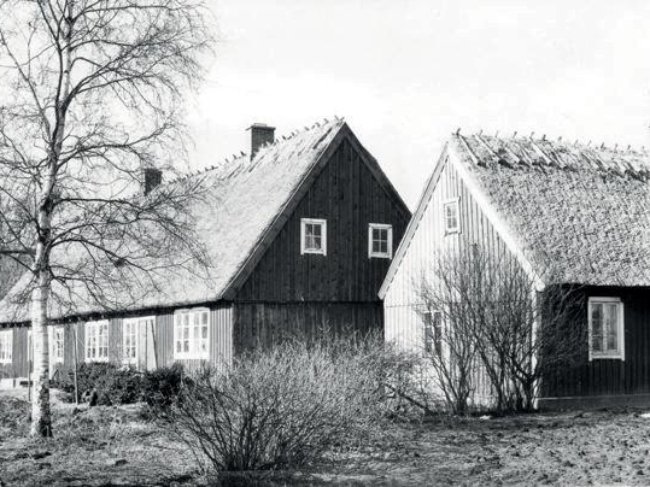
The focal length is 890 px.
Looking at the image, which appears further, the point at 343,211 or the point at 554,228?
the point at 343,211

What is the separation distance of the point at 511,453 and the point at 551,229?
375 inches

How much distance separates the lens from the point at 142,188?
59.8ft

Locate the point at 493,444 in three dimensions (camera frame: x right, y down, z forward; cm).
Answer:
(264, 313, 1395)

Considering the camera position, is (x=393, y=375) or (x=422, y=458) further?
(x=393, y=375)

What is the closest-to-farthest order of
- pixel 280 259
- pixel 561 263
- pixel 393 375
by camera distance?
pixel 393 375, pixel 561 263, pixel 280 259

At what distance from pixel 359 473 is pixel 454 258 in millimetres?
9000

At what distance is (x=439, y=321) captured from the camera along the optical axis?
21237 mm

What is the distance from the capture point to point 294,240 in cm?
2488

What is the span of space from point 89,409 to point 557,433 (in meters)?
11.1

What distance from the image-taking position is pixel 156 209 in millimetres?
16687

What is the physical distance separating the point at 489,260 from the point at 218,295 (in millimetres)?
7341

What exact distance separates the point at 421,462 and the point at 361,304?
44.0 feet

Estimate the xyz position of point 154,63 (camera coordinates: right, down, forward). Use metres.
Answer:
(-3.19, -3.38, 16.78)

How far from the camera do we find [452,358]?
18894 mm

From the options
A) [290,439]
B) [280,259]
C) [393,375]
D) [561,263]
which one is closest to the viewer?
[290,439]

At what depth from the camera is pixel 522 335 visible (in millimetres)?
18512

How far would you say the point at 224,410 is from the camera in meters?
10.9

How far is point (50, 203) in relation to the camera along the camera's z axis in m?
16.4

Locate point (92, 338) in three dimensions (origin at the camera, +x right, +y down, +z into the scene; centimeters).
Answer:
(-828, 337, 3185)

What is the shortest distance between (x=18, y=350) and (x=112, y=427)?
23073mm

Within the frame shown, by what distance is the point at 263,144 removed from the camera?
31354mm

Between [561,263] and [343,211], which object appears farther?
[343,211]
